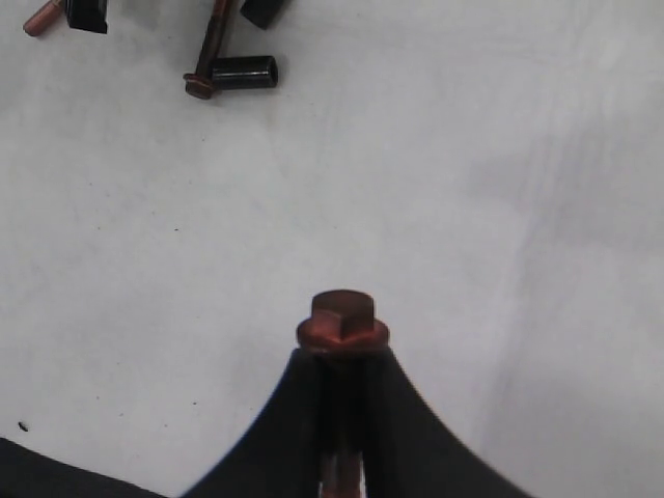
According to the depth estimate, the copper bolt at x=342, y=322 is 10.1 cm from the camera.
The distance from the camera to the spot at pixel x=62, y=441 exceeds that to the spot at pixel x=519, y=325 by 5.1 cm.
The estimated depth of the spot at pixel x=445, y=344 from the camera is 28.9 cm.
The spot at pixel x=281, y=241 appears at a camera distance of 30.4 cm.
